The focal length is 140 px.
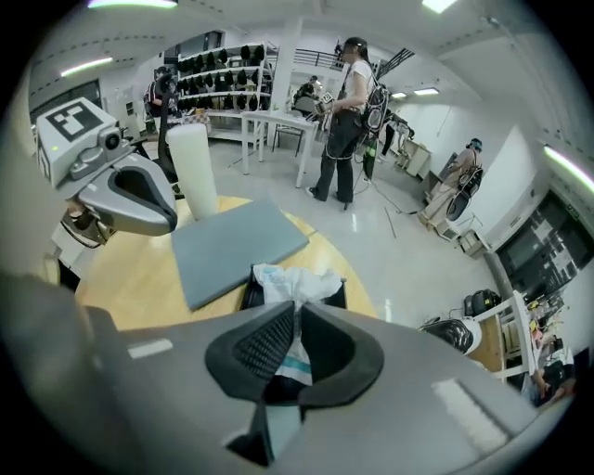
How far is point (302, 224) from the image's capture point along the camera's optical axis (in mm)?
304

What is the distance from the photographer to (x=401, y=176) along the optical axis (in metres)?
2.676

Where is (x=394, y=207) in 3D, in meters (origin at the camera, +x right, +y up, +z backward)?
(1.561, 0.442, -2.022)

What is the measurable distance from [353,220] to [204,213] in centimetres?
155.2

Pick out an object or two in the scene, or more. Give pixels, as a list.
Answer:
- white packet [288, 277]

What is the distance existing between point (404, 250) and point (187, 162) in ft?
6.204

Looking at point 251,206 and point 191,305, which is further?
point 251,206

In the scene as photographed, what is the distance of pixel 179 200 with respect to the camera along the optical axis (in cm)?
27.5

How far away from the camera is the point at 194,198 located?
217mm

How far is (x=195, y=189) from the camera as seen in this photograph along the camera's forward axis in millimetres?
204

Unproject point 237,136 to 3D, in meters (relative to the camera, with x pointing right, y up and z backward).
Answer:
(-1.275, 1.992, -2.388)

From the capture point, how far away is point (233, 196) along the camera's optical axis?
1443 millimetres

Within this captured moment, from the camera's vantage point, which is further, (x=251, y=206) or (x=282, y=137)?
(x=282, y=137)

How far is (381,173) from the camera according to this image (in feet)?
8.963

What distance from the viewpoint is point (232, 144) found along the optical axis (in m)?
2.477

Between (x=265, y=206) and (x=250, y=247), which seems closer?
(x=250, y=247)

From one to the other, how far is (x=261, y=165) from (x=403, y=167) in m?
3.695

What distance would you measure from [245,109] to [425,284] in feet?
11.930
